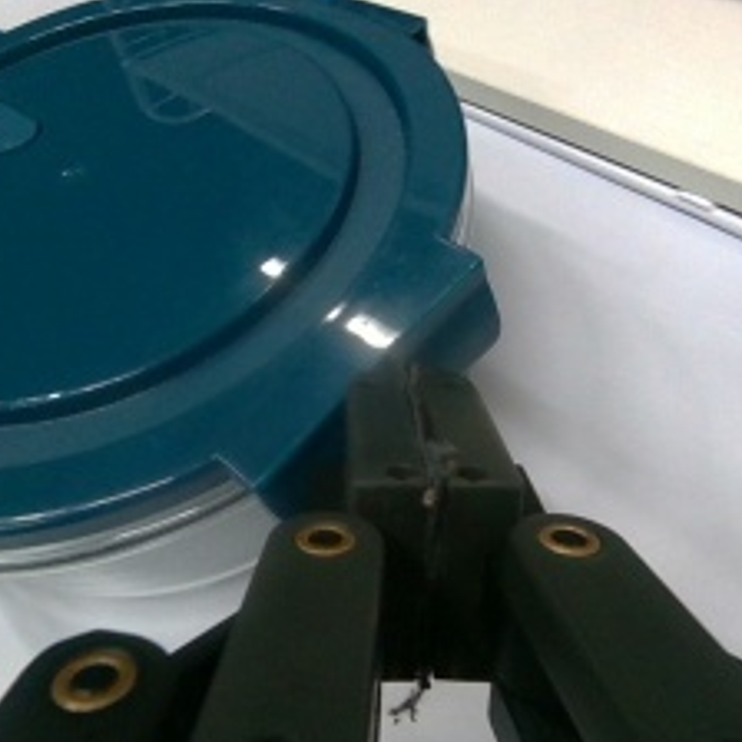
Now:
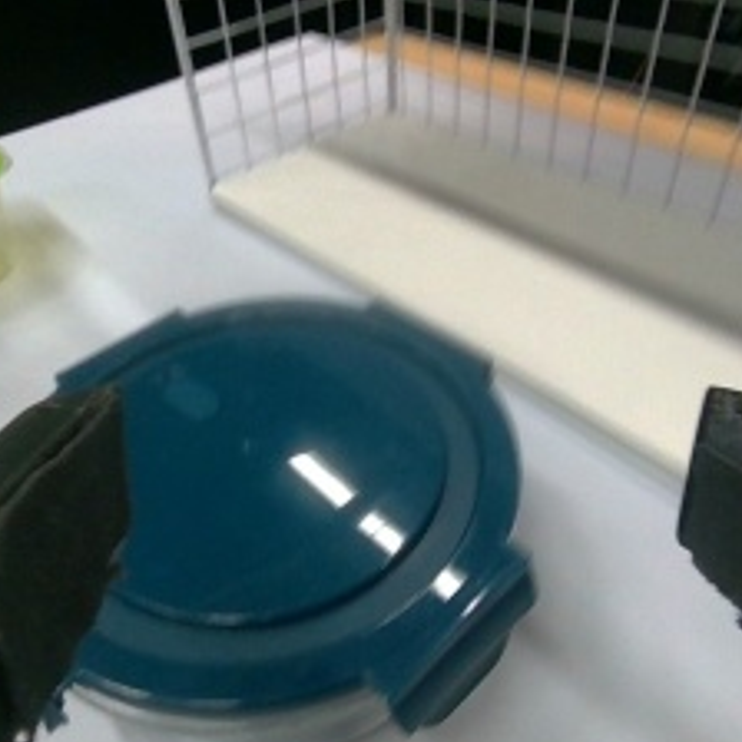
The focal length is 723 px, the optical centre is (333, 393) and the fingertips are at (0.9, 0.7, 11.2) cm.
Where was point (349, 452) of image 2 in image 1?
[215, 159]
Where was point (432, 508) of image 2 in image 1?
[335, 215]
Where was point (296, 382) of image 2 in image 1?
[144, 85]
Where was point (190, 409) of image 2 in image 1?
out of view
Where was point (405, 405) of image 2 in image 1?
[298, 94]
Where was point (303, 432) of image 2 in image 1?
[149, 143]
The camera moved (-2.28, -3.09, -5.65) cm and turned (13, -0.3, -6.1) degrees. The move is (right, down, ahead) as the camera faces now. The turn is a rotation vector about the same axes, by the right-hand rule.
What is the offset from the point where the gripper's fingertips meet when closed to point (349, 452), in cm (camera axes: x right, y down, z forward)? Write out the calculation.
In image 1: (215, 159)
Lens distortion: small
Corrected for the turn = (215, 159) rotated by (-13, 0.3, 6.1) degrees = (240, 320)
Shift in y = 320 − 452 = -132 px
Pixels from centre = 320 − 393 = -73 px
Depth = (focal length × move down − pixels from centre × move ahead) / shift = (723 × (-3.09) − (-73) × (-5.65)) / (-132) = (-2234.07 − 412.45) / (-132) = -2646.52 / (-132) = 20.0 cm
Right of the camera = (x − centre x) × depth / focal length = (349 − 333) × 20.0 / 723 = 0.4 cm
Down from the camera = (y − centre y) × depth / focal length = (452 − 393) × 20.0 / 723 = 1.6 cm
Offset = (right, down, depth) − fingertips = (0.4, 1.6, 20.0) − (0.9, 0.7, 11.2) = (-0.5, 0.9, 8.8) cm
Between the fingers? no
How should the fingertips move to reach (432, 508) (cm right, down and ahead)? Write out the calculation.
In image 1: (335, 215)
Lens distortion: small
Corrected for the turn = (335, 215) rotated by (-13, 0.3, 6.1) degrees = (348, 384)
Shift in y = 384 − 508 = -124 px
Pixels from centre = 384 − 393 = -9 px
Depth = (focal length × move down − pixels from centre × move ahead) / shift = (723 × (-3.09) − (-9) × (-5.65)) / (-124) = (-2234.07 − 50.85) / (-124) = -2284.92 / (-124) = 18.4 cm
Right of the camera = (x − centre x) × depth / focal length = (432 − 333) × 18.4 / 723 = 2.5 cm
Down from the camera = (y − centre y) × depth / focal length = (508 − 393) × 18.4 / 723 = 2.9 cm
Offset = (right, down, depth) − fingertips = (2.5, 2.9, 18.4) − (0.9, 0.7, 11.2) = (1.6, 2.2, 7.2) cm
Between the fingers? no
